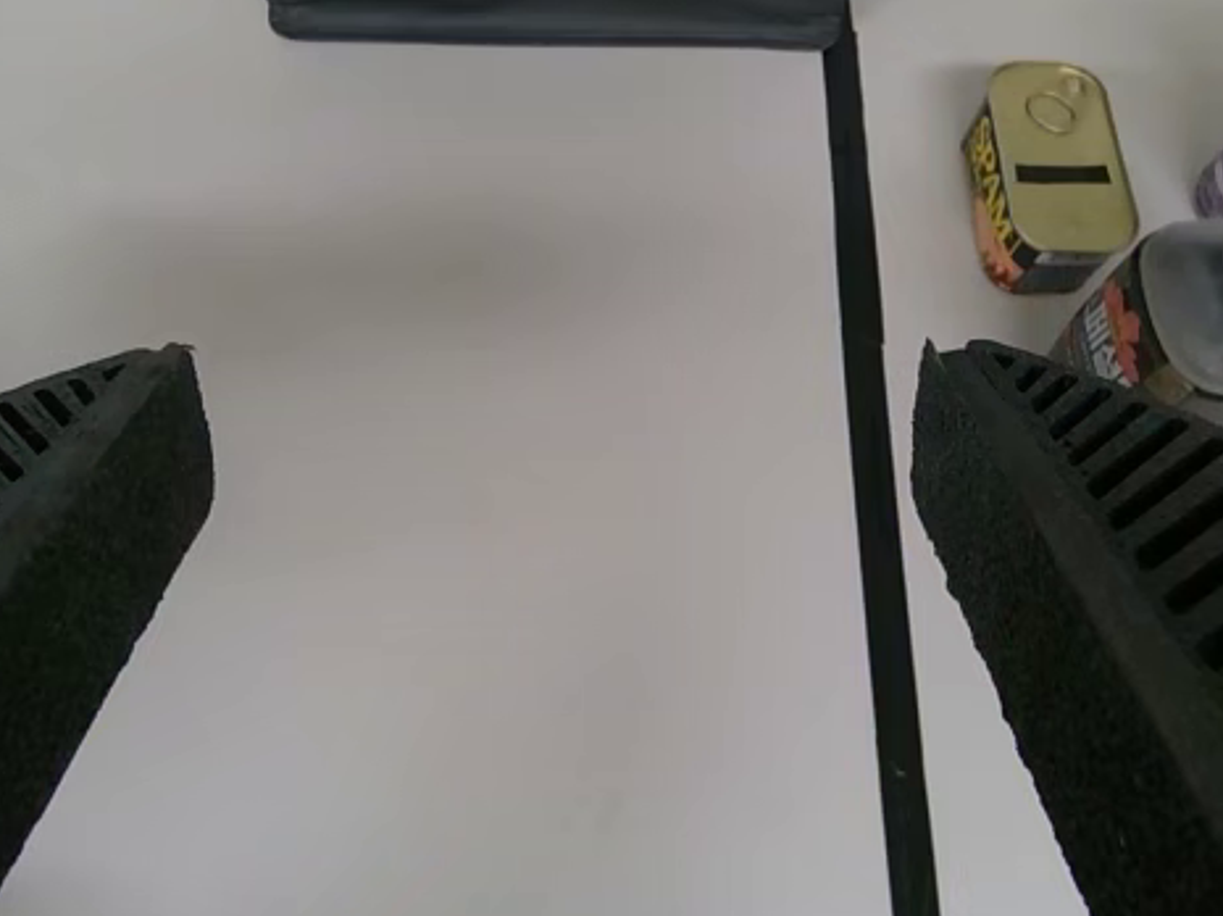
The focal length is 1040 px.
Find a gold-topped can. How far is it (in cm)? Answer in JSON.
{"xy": [1045, 164], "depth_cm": 46.8}
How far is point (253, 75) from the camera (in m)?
0.532
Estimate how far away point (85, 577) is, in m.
0.085
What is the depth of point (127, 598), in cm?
9.3
